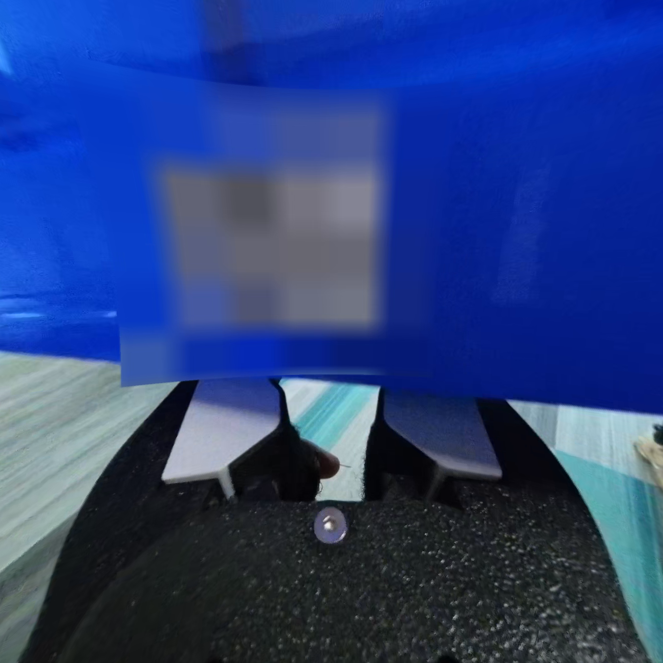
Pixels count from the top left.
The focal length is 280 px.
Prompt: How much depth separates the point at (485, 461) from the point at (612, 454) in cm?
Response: 119.4 centimetres

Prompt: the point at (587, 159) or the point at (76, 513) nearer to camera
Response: the point at (587, 159)

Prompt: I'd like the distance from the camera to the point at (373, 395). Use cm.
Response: 176.6 centimetres

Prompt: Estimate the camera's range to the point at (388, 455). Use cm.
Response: 7.3 centimetres

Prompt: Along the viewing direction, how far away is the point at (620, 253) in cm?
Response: 5.3 centimetres

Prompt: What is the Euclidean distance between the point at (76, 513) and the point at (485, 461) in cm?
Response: 206.9 centimetres

